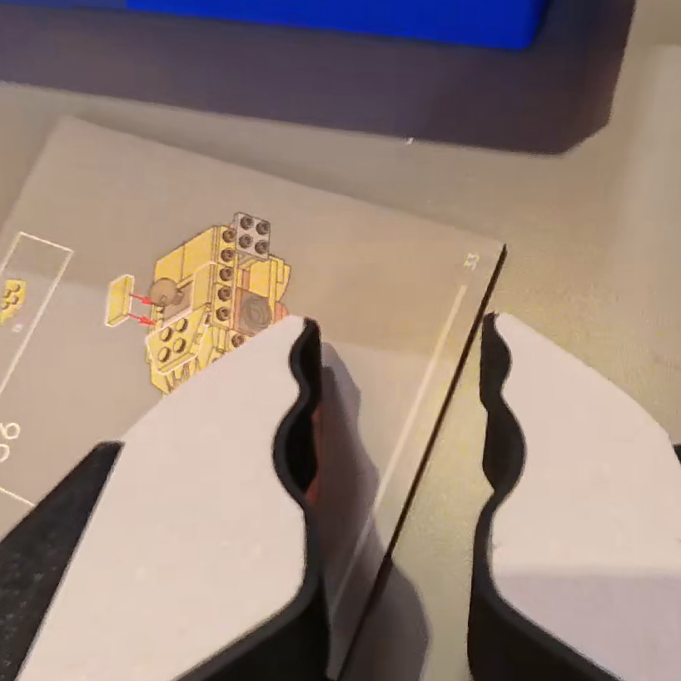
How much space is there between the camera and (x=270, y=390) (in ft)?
0.342

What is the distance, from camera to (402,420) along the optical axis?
0.146m

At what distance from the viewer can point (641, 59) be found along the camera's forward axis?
0.158m

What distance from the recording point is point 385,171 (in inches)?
6.61

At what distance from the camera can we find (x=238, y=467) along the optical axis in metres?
0.089

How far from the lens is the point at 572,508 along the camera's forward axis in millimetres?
79

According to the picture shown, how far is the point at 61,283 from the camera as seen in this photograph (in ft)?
0.593

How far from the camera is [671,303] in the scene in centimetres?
13.9
